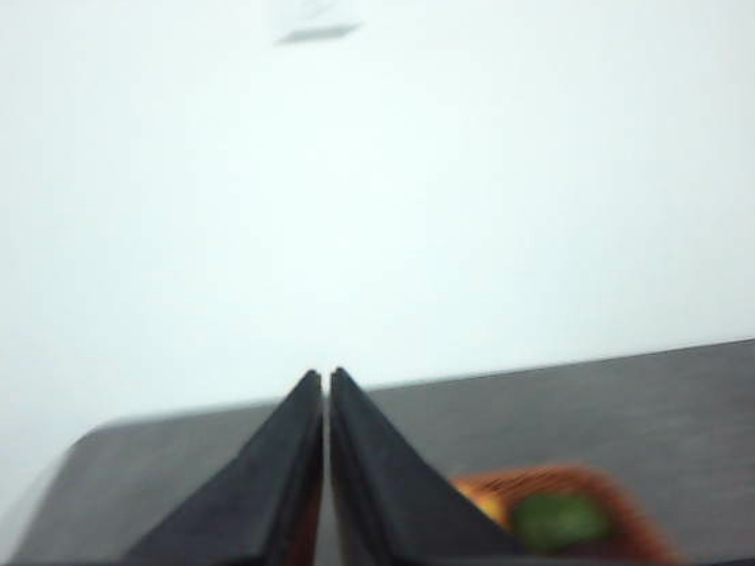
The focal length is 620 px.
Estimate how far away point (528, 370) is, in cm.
83.9
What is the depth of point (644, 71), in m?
0.785
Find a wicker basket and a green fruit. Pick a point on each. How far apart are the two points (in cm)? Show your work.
Wicker basket: pixel (637, 539), depth ~ 45.3 cm
Green fruit: pixel (552, 521), depth ~ 47.7 cm
Offset in the image plane ~ 5.3 cm
Depth offset = 47.7 - 45.3 = 2.4 cm
Total distance = sqrt(offset in the image plane**2 + depth offset**2) = sqrt(5.3**2 + 2.4**2) = 5.8 cm
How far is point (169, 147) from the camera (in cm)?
73.4
